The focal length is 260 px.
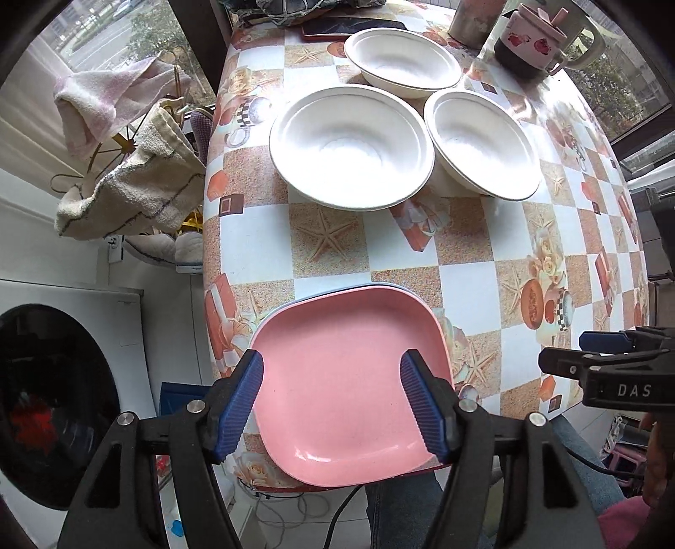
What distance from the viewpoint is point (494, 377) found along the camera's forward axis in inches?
7.93

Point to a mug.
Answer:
(531, 38)

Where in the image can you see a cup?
(472,21)

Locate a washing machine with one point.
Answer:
[55,400]

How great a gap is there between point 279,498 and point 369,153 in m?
1.024

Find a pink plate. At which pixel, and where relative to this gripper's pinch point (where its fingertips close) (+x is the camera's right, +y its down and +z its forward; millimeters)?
(346, 380), offset (12, 36, 57)

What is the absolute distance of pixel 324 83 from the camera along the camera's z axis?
0.226 m

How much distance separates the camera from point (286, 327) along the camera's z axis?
0.178m

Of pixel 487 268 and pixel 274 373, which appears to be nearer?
pixel 274 373

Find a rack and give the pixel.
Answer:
(125,143)

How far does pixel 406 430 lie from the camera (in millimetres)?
182

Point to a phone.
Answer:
(349, 25)

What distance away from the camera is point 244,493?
2.251ft

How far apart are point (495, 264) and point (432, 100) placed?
0.163 m

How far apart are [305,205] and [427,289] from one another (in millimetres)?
125

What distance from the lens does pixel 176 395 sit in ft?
2.222

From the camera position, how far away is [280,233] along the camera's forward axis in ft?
0.680

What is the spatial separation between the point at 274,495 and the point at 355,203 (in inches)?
38.44

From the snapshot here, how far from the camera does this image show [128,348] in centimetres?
59.6

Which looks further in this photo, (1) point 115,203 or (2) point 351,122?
(1) point 115,203

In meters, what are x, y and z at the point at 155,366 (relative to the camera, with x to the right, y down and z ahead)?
(-0.590, 0.267, 0.697)

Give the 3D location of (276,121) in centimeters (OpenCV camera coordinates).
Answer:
(-4.5, -13.5, 17.7)

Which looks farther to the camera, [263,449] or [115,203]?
[115,203]
